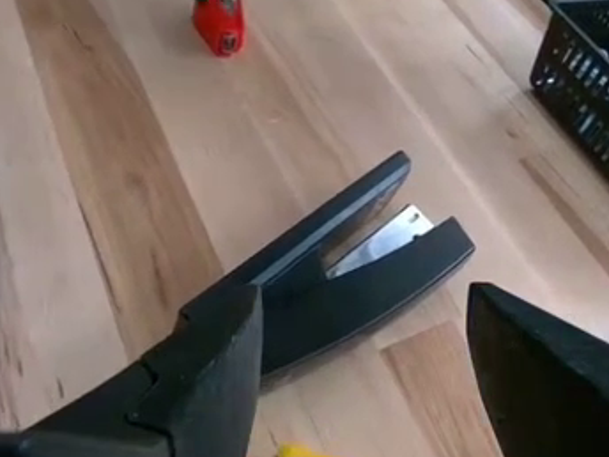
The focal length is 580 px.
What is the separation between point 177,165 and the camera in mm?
254

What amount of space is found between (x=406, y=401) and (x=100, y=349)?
11.2 centimetres

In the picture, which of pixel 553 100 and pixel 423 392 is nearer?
pixel 423 392

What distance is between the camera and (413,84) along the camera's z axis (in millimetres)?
330

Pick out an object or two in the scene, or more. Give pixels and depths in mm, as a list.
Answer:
- black stapler (353,300): 201 mm

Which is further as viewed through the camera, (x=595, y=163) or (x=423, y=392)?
(x=595, y=163)

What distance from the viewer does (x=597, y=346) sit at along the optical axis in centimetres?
7.7

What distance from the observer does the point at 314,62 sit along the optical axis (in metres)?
0.319

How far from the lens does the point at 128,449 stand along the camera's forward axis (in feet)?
0.163

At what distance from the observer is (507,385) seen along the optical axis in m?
0.088

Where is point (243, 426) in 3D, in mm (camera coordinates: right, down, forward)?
(-9, 31, 90)

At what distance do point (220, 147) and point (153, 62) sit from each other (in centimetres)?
6.3

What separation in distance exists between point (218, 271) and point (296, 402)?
0.194 feet

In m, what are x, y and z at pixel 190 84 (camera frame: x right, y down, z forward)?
(-0.057, -0.072, 0.285)

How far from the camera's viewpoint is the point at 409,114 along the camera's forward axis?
1.027 feet

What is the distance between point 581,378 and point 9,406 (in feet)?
0.570

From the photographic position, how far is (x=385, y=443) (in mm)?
205

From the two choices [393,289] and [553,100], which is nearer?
[393,289]
